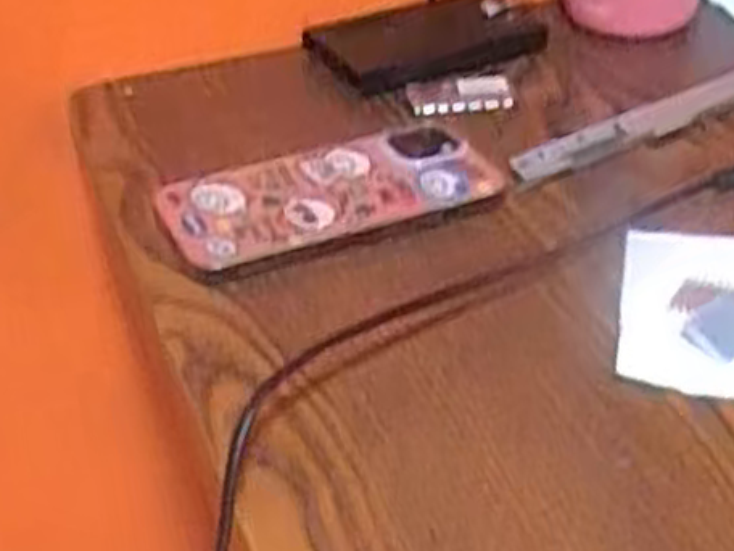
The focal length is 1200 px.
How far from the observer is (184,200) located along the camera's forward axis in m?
0.51

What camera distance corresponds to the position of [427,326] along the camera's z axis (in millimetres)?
441

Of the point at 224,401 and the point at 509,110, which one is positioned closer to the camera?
the point at 224,401

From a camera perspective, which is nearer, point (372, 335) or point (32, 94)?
point (372, 335)

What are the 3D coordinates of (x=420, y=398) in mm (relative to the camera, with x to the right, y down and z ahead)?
(19, 43, 417)

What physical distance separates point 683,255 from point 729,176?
0.203ft

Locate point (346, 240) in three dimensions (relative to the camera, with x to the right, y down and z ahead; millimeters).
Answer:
(-8, -14, 486)

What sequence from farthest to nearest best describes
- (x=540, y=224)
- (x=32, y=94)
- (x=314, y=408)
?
(x=32, y=94), (x=540, y=224), (x=314, y=408)

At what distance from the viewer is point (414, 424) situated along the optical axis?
16.10 inches

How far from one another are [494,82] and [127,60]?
19.0 cm

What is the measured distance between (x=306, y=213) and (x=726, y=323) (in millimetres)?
171

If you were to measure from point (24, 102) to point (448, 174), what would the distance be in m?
0.25

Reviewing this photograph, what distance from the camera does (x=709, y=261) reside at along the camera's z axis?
457 mm

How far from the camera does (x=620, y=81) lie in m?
0.60

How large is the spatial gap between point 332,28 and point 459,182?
0.17m

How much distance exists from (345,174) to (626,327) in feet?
0.49

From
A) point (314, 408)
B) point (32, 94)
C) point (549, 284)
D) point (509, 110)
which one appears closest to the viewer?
point (314, 408)

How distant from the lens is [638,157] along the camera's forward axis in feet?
1.76

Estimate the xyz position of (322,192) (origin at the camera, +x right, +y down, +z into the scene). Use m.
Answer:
(-0.019, -0.034, 0.505)

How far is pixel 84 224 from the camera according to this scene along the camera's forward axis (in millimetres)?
702

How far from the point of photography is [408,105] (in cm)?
57.8

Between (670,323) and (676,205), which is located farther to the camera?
(676,205)

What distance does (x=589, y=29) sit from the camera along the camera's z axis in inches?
24.06
